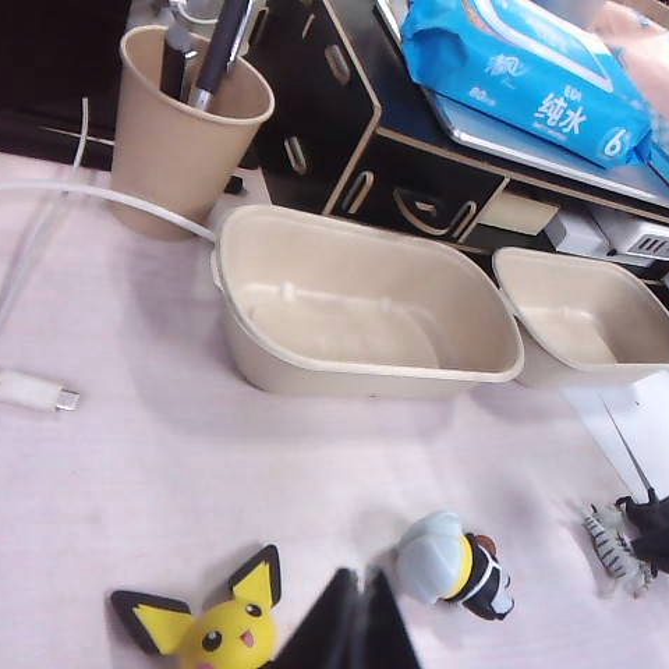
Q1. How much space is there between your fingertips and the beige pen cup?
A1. 279 millimetres.

